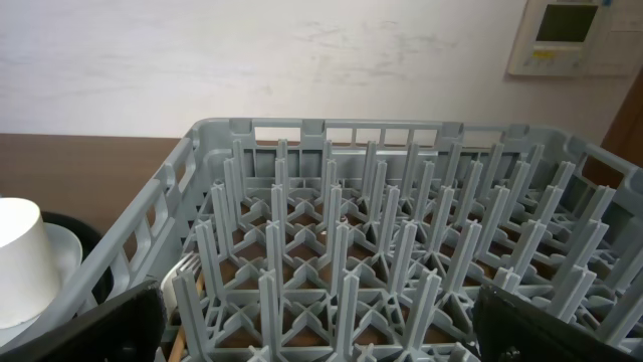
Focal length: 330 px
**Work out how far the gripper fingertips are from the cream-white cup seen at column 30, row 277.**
274 millimeters

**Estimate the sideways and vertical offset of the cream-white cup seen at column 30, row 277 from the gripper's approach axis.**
left: 224 millimeters / down: 101 millimeters

